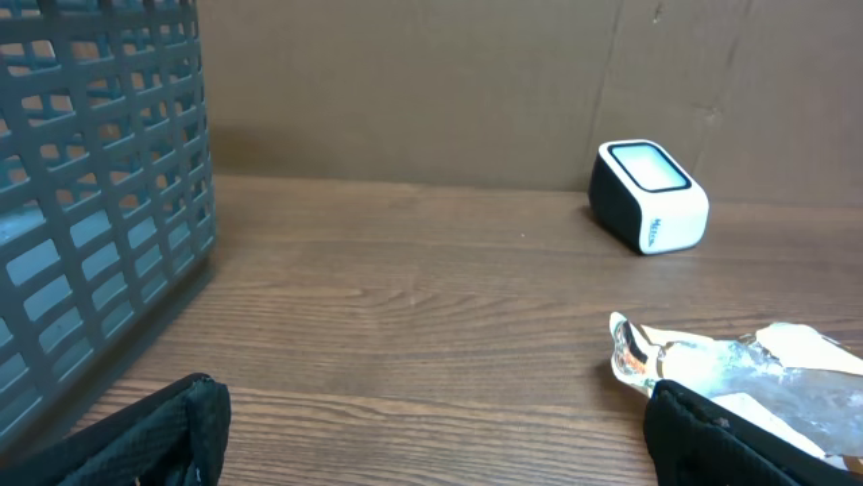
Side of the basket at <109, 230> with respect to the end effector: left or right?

left

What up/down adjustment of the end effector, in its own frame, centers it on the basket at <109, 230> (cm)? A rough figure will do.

down: 4 centimeters

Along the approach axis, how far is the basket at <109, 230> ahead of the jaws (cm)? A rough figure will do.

17 centimeters

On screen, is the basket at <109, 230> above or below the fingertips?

above

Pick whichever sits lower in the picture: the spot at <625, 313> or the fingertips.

the fingertips

